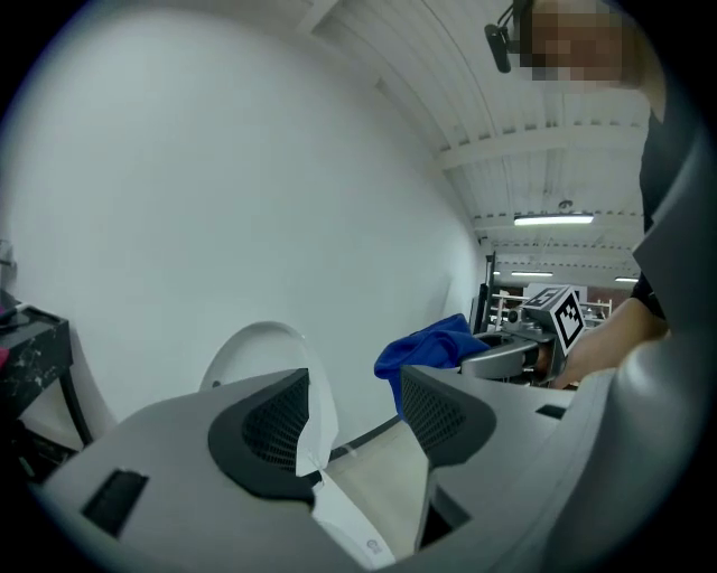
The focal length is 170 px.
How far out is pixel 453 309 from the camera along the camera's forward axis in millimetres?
2008

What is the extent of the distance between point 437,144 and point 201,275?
2343 mm

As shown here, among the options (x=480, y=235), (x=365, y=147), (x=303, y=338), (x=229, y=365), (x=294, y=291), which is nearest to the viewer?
(x=229, y=365)

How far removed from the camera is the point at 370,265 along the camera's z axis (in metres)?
0.932

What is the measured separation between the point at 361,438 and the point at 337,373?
0.720m

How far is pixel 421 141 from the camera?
1.409m

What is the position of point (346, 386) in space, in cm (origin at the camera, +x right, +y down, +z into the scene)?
(-6.9, 56.4, 85.6)

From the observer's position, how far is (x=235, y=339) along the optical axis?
357mm

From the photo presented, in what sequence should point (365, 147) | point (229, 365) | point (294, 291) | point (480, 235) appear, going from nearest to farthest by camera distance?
point (229, 365) < point (294, 291) < point (365, 147) < point (480, 235)

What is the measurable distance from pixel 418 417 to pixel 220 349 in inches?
16.86

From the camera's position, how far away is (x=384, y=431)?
3.915 feet

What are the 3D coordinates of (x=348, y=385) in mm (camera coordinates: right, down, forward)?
(-57, 563, 866)

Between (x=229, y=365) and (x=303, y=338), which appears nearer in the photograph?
(x=229, y=365)

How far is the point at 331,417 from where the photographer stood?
489 millimetres

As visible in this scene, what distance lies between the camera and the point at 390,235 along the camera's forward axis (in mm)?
1053

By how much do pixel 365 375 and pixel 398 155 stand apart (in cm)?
159.9

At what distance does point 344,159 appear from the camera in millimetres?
766

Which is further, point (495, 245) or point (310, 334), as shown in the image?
point (495, 245)

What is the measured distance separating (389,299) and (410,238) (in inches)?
20.21

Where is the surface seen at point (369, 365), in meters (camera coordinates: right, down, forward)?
(0.061, 0.489, 0.972)

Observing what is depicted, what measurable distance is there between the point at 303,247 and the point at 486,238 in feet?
15.465

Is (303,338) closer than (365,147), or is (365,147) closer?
(303,338)

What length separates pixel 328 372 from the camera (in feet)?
2.516
